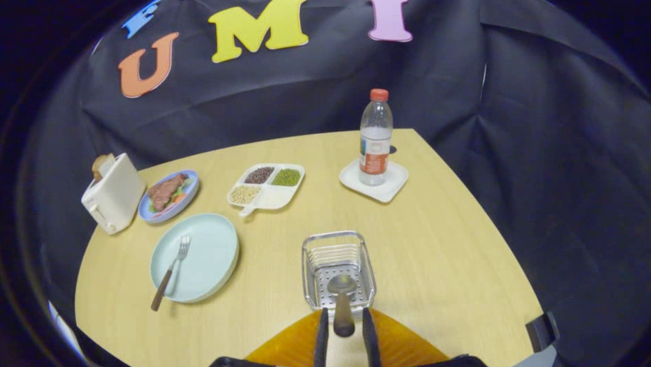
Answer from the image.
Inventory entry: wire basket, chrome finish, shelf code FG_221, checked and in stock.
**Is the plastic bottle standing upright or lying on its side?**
The bottle is standing upright.

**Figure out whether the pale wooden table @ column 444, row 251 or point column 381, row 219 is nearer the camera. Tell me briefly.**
The pale wooden table @ column 444, row 251, I think.

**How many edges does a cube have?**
A cube has twelve edges.

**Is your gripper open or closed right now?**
Partly open, with a gap between the fingers

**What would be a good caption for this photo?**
A gripper reaches over a wooden table set with dishes, food and a bottle, with colourful letters on a dark cloth behind.

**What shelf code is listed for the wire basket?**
The shelf code listed for the wire basket is FG_221.

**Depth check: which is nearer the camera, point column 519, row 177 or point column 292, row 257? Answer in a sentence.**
Point column 292, row 257 is the nearer one.

